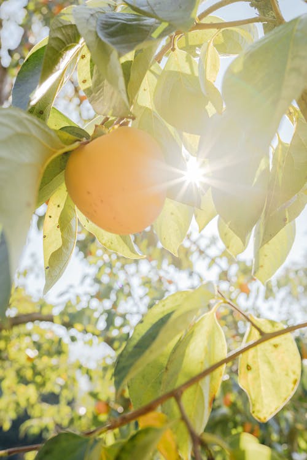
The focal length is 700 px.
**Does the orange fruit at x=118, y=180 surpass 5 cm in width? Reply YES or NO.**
YES

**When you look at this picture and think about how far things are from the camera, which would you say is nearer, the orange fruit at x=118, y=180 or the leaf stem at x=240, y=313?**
the orange fruit

